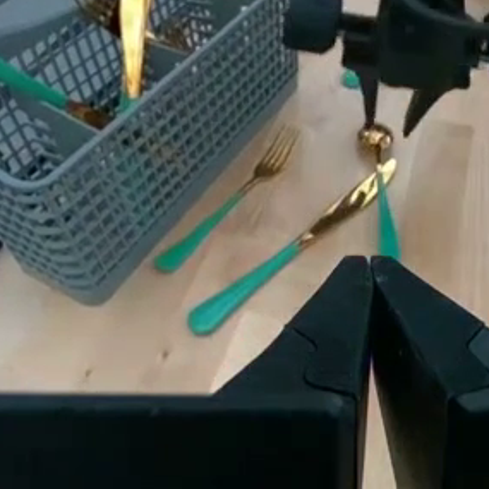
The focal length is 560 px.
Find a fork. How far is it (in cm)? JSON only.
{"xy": [172, 258], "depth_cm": 43.1}
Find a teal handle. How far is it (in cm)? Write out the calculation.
Pixel: (218, 307)
Edge pixels: (190, 329), (301, 250)
Size in the image = √((301 − 190)² + (329 − 250)²) = 136 px
Actual size ≈ 10.1 cm
Depth = focal length × actual size ÷ size in the image = 560 × 10.1 ÷ 136 = 41.6 cm
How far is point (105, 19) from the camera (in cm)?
41.0
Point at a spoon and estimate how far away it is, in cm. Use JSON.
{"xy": [374, 136], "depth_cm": 51.9}
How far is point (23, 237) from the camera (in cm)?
36.4
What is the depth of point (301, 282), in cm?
41.7
